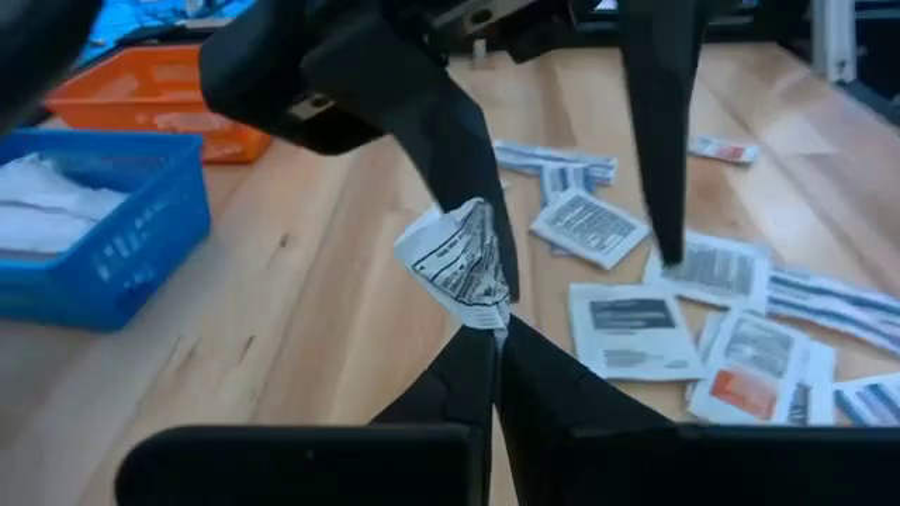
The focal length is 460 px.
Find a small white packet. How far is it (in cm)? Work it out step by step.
Pixel: (457, 263)
Opposite edges: (416, 278), (499, 262)
Size in pixels = sqrt((499 - 416)^2 + (278 - 262)^2) = 85 px
Actual size ≈ 2.0 cm
Distance = focal length * actual size / size in pixels = 460 * 2.0 / 85 = 10.8 cm
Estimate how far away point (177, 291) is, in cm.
25.4
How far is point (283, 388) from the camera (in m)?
0.20
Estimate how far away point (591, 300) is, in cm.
23.0
